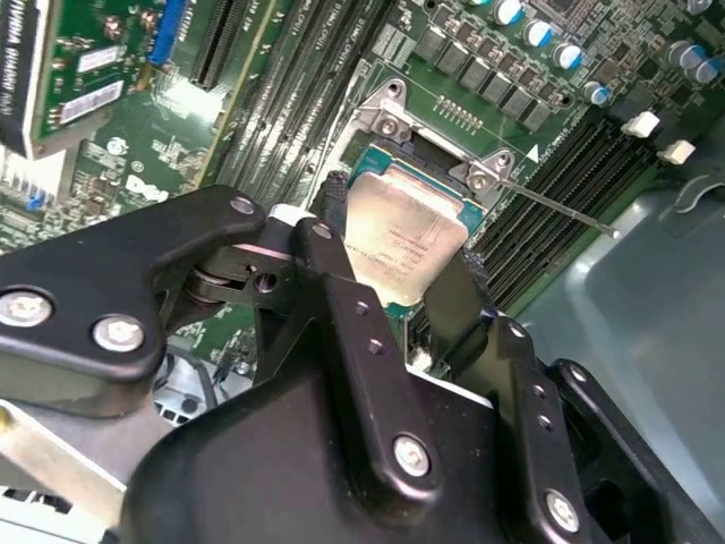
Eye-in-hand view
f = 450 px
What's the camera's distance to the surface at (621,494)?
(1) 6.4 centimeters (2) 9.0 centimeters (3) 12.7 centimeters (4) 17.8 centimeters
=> 2
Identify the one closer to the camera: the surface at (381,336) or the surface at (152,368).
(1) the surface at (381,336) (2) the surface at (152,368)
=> 2
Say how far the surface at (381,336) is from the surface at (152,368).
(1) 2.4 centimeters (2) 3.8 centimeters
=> 2
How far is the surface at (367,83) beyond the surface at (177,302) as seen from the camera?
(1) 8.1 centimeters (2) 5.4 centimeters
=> 1
